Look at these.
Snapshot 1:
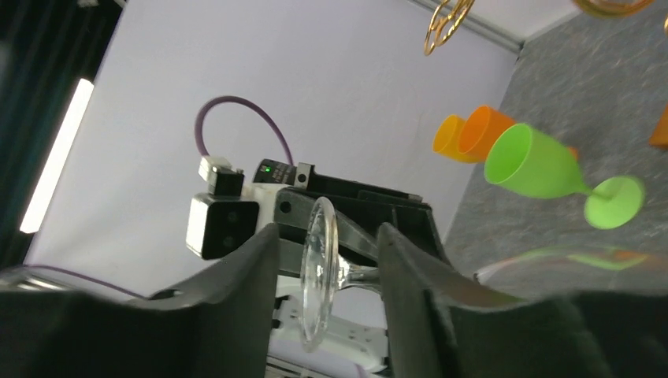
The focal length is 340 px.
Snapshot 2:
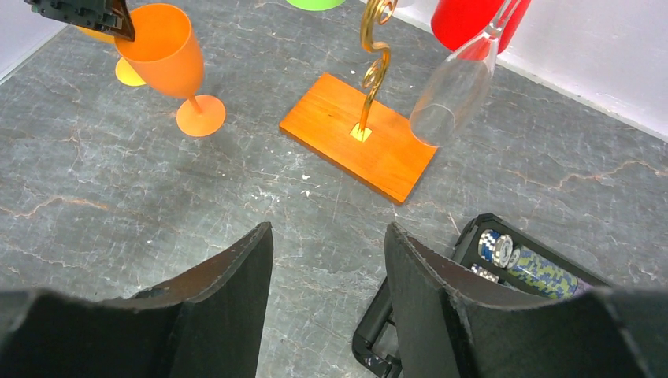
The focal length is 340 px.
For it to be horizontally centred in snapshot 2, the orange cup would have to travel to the right.
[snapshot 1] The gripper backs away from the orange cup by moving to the left.
